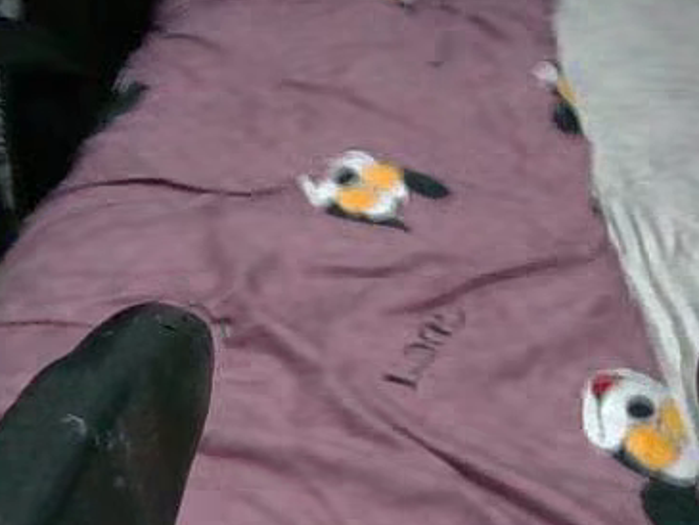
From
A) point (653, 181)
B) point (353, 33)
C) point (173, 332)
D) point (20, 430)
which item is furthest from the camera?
point (353, 33)

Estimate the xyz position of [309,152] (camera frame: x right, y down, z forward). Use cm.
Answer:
(-3.7, -10.2, 73.7)

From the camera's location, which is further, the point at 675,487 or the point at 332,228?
the point at 332,228

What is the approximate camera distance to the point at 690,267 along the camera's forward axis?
67.4 centimetres

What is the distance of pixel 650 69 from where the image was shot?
3.261 ft

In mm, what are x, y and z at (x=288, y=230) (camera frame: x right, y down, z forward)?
(-49, -25, 637)

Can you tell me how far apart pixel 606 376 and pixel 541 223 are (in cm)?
18.2

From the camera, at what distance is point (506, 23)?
3.219ft

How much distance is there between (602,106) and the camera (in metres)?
0.900

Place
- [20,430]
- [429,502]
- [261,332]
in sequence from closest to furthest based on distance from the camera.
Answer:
[20,430], [429,502], [261,332]

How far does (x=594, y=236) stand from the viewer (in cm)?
66.1

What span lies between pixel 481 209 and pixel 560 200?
0.080 meters

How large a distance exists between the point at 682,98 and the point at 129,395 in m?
0.985

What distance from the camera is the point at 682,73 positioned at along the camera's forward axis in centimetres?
99.2

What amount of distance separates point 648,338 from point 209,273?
0.335 m

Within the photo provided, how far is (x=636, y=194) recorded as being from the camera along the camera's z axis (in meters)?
0.762

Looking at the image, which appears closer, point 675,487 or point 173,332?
point 173,332

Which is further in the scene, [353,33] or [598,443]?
[353,33]

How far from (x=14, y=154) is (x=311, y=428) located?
78.7 cm

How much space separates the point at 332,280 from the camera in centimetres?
59.0

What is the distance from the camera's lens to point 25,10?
1059 mm

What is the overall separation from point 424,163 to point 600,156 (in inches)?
8.35

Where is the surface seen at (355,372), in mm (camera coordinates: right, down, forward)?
(4, 73, 514)
